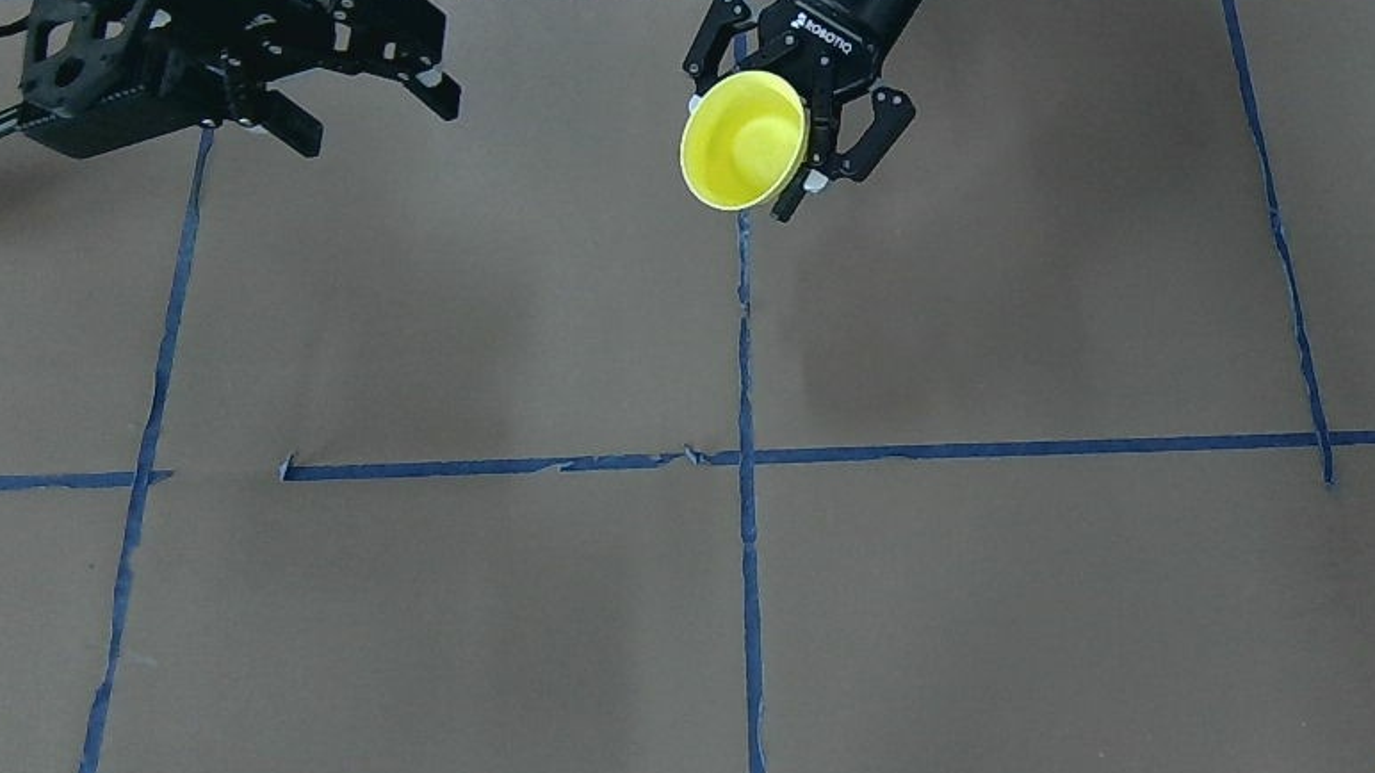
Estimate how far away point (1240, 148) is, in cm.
95.9
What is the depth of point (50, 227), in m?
0.884
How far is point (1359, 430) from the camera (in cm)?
86.1
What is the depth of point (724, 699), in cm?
76.8
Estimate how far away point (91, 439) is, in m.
0.819
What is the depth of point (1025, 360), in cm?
87.5
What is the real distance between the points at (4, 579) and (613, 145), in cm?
48.9
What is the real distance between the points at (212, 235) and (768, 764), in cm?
53.9
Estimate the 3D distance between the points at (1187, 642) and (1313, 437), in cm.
17.4
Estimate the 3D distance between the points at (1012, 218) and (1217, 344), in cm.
17.4
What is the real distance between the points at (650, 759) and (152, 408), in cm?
41.3
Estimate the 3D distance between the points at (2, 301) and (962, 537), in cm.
68.2
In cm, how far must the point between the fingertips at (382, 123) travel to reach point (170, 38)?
13.6
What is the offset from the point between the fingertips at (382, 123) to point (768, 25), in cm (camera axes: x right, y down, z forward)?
20.5, -7.2, 8.0
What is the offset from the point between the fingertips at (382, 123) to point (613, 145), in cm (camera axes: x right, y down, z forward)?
7.9, -2.4, 26.3
